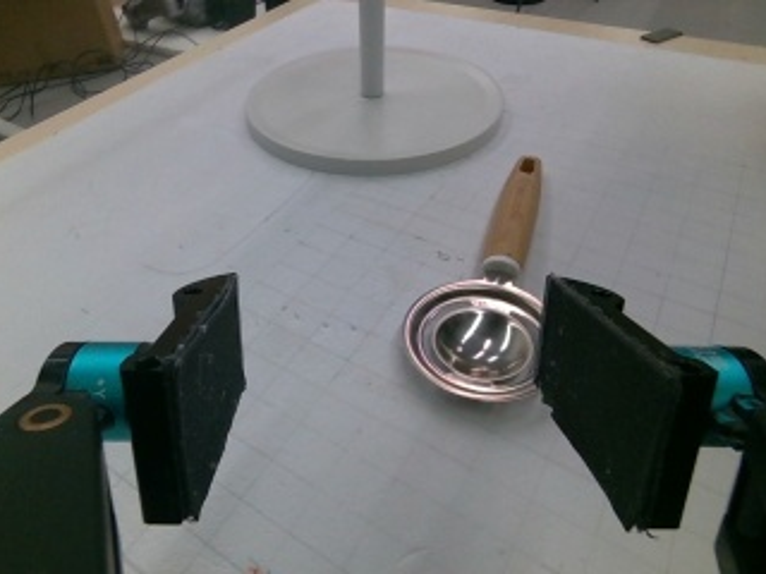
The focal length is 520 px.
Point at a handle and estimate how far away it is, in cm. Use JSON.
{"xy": [513, 216], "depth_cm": 29.0}
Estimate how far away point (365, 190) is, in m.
0.348
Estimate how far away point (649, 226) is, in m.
0.310
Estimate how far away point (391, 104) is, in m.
0.412
